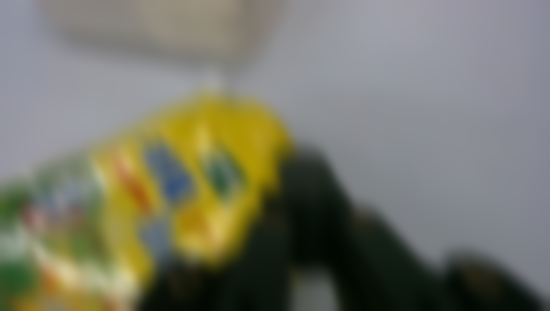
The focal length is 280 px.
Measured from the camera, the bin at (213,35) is 0.206 m away.
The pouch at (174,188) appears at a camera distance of 0.159 m.
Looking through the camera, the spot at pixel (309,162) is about 0.109 m away.
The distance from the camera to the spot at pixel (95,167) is 0.161 m.
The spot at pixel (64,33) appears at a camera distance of 0.269 m.
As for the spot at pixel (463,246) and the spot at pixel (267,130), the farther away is the spot at pixel (267,130).
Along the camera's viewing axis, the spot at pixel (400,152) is 0.166 m out.
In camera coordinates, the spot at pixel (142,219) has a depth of 0.150 m.
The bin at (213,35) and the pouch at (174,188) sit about 0.117 m from each other.
